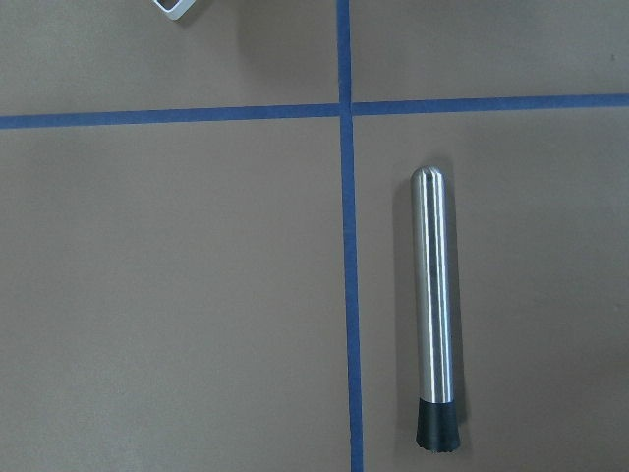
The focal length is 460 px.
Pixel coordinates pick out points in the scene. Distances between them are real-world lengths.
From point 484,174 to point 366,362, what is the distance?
171mm

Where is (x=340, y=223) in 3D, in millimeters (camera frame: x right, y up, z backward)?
(20, 12, -353)

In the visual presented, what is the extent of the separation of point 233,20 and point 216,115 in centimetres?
7.3

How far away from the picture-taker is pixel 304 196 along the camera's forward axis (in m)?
0.353

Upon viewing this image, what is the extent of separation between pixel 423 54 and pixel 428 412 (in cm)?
26.8

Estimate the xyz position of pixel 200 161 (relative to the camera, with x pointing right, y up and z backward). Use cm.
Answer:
(-8.9, 5.9, -35.2)

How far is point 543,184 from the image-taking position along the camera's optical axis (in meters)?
0.350

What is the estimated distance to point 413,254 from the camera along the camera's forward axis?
34.5 centimetres

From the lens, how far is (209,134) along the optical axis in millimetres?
351

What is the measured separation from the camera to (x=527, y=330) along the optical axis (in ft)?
1.164

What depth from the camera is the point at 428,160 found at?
13.80 inches

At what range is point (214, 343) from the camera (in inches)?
14.08

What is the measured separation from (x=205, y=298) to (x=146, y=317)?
0.049 meters

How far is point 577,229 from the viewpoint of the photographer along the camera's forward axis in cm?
35.1

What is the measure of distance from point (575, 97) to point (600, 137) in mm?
36

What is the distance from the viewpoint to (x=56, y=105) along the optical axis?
1.154 ft

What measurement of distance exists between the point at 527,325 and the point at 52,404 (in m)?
0.378

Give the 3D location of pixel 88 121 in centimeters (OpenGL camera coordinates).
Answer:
(-17.4, 9.0, -35.2)
